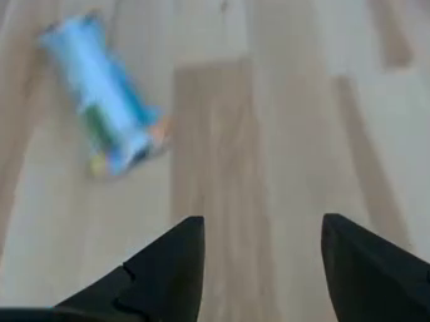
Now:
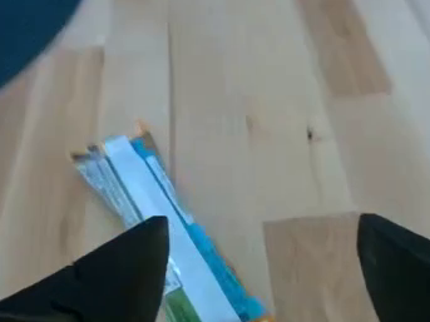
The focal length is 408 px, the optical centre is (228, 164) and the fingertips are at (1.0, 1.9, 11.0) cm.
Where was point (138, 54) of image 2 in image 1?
out of view
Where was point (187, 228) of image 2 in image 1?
[111, 66]
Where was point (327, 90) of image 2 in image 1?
out of view
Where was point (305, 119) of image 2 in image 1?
out of view
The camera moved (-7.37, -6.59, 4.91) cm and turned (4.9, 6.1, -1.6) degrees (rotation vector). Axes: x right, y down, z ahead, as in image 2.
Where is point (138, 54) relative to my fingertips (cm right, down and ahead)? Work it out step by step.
Match in image 1: out of view, so can't triangulate
Depth by eye ≈ 27.3 cm
Right of the camera = (x - centre x) × depth / focal length = (138 - 228) × 27.3 / 408 = -6.0 cm
Down from the camera = (y - centre y) × depth / focal length = (54 - 164) × 27.3 / 408 = -7.4 cm
From the fingertips = (right, down, depth) - fingertips = (-6.0, -7.4, 27.3) - (1.0, 1.9, 11.0) = (-7.0, -9.3, 16.3) cm
Between the fingers? no
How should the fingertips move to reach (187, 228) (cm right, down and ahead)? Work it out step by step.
Match in image 1: (111, 66)
Lens distortion: small
Corrected for the turn = (111, 66) rotated by (-4.9, -6.1, 1.6) degrees = (67, 96)
Parallax in y = 96 - 228 = -132 px
Pixels from centre = 96 - 164 = -68 px
Depth = (focal length × move down - pixels from centre × move ahead) / parallax = (408 × (-6.59) - (-68) × 4.91) / (-132) = (-2688.72 - (-333.88)) / (-132) = -2354.84 / (-132) = 17.8 cm
Right of the camera = (x - centre x) × depth / focal length = (187 - 228) × 17.8 / 408 = -1.8 cm
Down from the camera = (y - centre y) × depth / focal length = (228 - 164) × 17.8 / 408 = 2.8 cm
From the fingertips = (right, down, depth) - fingertips = (-1.8, 2.8, 17.8) - (1.0, 1.9, 11.0) = (-2.8, 0.9, 6.8) cm
Between the fingers? no
